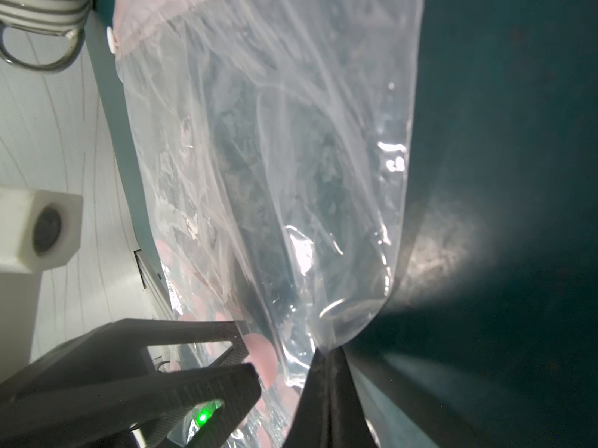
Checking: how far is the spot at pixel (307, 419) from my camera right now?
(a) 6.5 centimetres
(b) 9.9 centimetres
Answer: (a)
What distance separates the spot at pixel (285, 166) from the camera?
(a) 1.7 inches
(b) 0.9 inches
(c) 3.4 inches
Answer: (c)
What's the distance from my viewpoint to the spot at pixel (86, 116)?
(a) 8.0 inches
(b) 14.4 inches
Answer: (b)
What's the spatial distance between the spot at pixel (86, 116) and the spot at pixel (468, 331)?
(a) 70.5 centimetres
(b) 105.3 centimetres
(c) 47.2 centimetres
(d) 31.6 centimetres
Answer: (c)
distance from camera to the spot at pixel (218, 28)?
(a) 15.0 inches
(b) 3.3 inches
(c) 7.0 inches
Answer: (b)
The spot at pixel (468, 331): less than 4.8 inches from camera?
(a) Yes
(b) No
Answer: (a)
